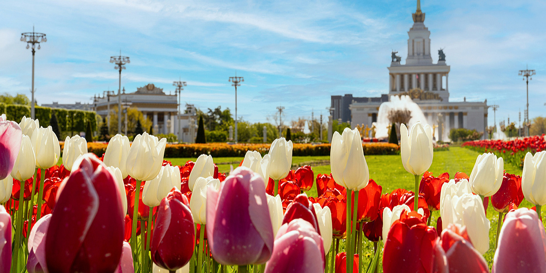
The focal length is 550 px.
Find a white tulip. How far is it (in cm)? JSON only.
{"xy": [349, 160], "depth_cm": 56.6}
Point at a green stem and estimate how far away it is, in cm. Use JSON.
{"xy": [134, 222], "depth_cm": 60.4}
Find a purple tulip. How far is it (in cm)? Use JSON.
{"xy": [239, 219], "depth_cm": 40.9}
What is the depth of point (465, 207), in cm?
46.9
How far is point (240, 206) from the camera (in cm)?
40.7
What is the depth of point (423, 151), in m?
0.623
